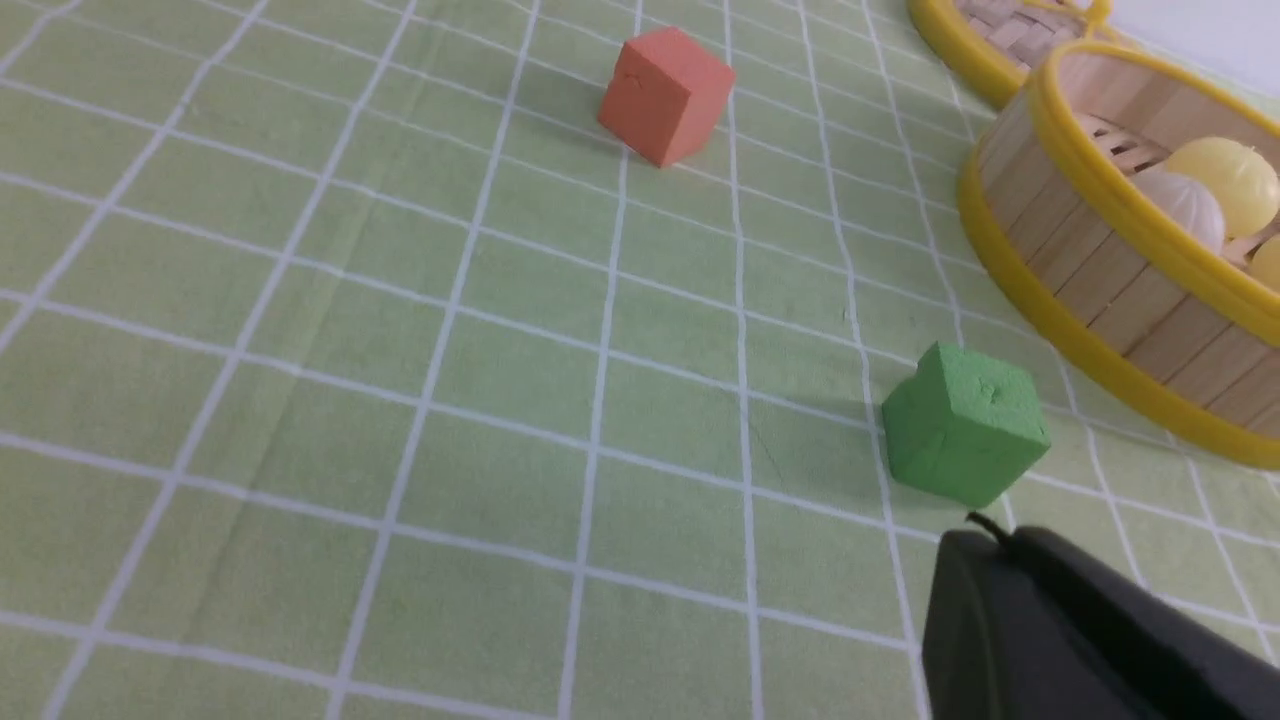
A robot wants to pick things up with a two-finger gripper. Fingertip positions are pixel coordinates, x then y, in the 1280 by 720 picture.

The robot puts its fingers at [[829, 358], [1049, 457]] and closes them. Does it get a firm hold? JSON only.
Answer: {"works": true}

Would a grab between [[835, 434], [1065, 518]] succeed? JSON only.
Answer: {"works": true}

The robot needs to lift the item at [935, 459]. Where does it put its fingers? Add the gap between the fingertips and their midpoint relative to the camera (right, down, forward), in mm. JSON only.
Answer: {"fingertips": [[825, 385], [1065, 510]], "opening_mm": 86, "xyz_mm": [95, 24, 287]}

